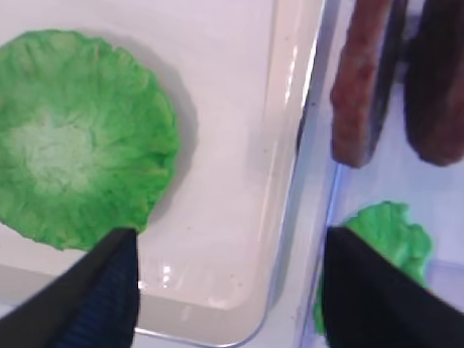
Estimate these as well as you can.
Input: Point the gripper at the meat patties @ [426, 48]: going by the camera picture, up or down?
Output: up
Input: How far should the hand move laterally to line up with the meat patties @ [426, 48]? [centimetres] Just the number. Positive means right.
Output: 8.3
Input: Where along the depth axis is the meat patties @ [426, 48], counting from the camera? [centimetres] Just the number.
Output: 21.0
